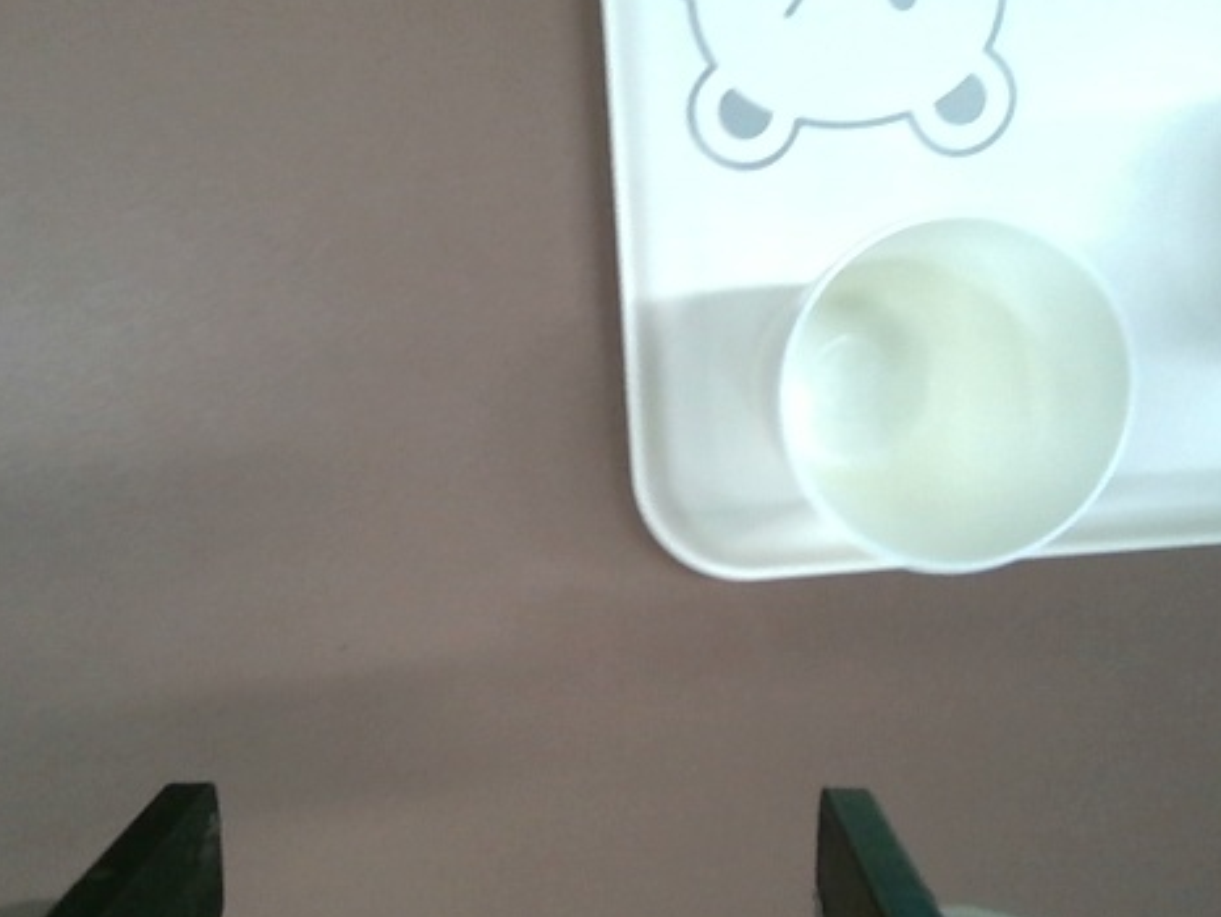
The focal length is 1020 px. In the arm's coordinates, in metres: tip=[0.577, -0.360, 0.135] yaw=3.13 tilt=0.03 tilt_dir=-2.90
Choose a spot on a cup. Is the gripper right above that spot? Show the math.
Cup: at (955, 381)
Going straight down, the gripper lands at: (537, 629)
Offset right in the picture ≈ 0.123 m
Offset up in the picture ≈ 0.072 m
Picture right, in the arm's axes = (cos(yaw), sin(yaw)) = (cos(3.13), sin(3.13)) = (-1.000, 0.012)
Picture up, in the arm's axes = (-sin(yaw), cos(yaw)) = (-0.012, -1.000)
Move = offset right × picture right + offset up × picture up = 0.123 × (-1.000, 0.012) + 0.072 × (-0.012, -1.000) = (-0.124, -0.071) m
New position = tip + move = (0.577, -0.360) + (-0.124, -0.071) = (0.453, -0.431) m
Length of the move = √((-0.124)² + (-0.071)²) = 0.143 m
Lined up (within 0.02 m)? 0.143 ≥ 0.02, so no
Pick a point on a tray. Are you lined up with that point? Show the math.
Tray: at (1130, 40)
Going straight down, the gripper lands at: (537, 629)
Offset right in the picture ≈ 0.172 m
Offset up in the picture ≈ 0.168 m
Picture right, in the arm's axes = (cos(yaw), sin(yaw)) = (cos(3.13), sin(3.13)) = (-1.000, 0.012)
Picture up, in the arm's axes = (-sin(yaw), cos(yaw)) = (-0.012, -1.000)
Move = offset right × picture right + offset up × picture up = 0.172 × (-1.000, 0.012) + 0.168 × (-0.012, -1.000) = (-0.174, -0.166) m
New position = tip + move = (0.577, -0.360) + (-0.174, -0.166) = (0.403, -0.526) m
Length of the move = √((-0.174)² + (-0.166)²) = 0.240 m
Lined up (within 0.02 m)? 0.240 ≥ 0.02, so no
